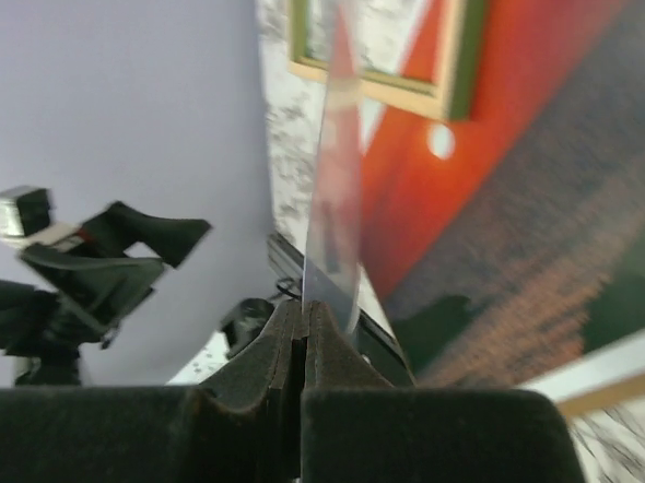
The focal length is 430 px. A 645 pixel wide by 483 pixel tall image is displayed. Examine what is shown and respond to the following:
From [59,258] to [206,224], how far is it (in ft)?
0.446

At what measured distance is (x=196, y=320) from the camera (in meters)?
0.886

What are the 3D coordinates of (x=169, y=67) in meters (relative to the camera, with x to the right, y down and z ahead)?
(-0.259, -0.295, 0.731)

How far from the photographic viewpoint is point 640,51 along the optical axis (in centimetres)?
19.9

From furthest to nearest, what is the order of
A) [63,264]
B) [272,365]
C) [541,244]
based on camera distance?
[63,264] > [541,244] > [272,365]

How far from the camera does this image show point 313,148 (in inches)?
23.30

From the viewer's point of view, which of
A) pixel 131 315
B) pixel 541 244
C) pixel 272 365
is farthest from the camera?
pixel 131 315

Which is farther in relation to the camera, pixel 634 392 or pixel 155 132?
pixel 155 132

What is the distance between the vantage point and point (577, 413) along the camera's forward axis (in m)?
0.260

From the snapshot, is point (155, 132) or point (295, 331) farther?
point (155, 132)

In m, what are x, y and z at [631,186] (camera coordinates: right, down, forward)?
(0.154, -0.027, 0.211)

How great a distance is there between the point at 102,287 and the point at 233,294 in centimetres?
53.2

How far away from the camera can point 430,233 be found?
1.220 ft

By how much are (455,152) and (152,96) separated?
593 mm

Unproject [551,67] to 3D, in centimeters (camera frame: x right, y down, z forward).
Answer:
(12.9, -9.8, 24.1)

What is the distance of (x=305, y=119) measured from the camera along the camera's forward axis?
600 mm

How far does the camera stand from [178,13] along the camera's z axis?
71.3 centimetres

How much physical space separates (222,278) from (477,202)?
0.659 m

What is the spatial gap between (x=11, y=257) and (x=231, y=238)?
14.40 inches

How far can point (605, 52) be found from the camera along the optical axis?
0.698 feet

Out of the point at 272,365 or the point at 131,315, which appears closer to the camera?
the point at 272,365

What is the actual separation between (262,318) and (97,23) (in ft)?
1.740

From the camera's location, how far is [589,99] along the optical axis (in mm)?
224
